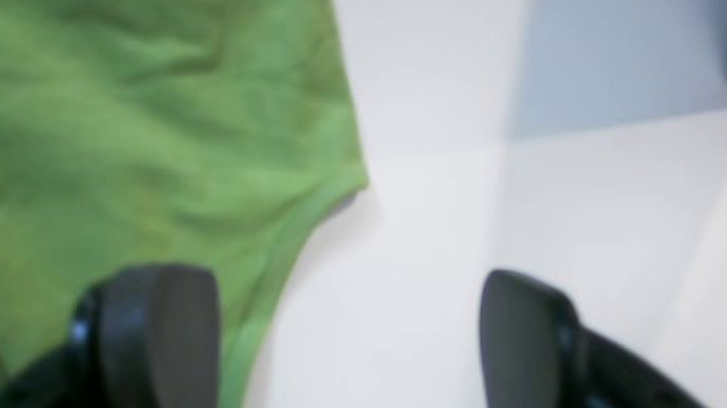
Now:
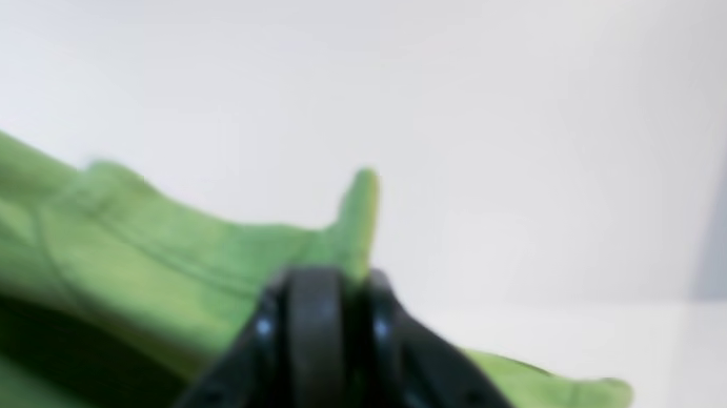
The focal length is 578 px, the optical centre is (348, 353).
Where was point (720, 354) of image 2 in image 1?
[541, 195]
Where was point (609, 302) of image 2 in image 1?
[416, 154]
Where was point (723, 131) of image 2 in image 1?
out of view
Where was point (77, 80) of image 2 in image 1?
out of view
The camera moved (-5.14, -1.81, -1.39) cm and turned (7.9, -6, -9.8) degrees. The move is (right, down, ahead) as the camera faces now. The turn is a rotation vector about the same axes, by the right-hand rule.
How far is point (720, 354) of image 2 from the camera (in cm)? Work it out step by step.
Same point in image 1: (541, 195)
Lens distortion: small
Without the rotation = (541, 195) rotated by (-7.9, 6, 9.8) degrees = (623, 313)
Shift in x = 623 − 720 = -97 px
Pixels from centre = 623 − 348 = 275 px
Depth = (focal length × move right − pixels from centre × move ahead) / shift = (578 × (-5.14) − 275 × (-1.39)) / (-97) = (-2970.92 − (-382.25)) / (-97) = -2588.67 / (-97) = 26.7 cm
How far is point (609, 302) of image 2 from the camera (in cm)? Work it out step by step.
Same point in image 1: (416, 154)
Lens distortion: small
Without the rotation = (416, 154) rotated by (-7.9, 6, 9.8) degrees = (501, 255)
Shift in x = 501 − 609 = -108 px
Pixels from centre = 501 − 348 = 153 px
Depth = (focal length × move right − pixels from centre × move ahead) / shift = (578 × (-5.14) − 153 × (-1.39)) / (-108) = (-2970.92 − (-212.67)) / (-108) = -2758.25 / (-108) = 25.5 cm
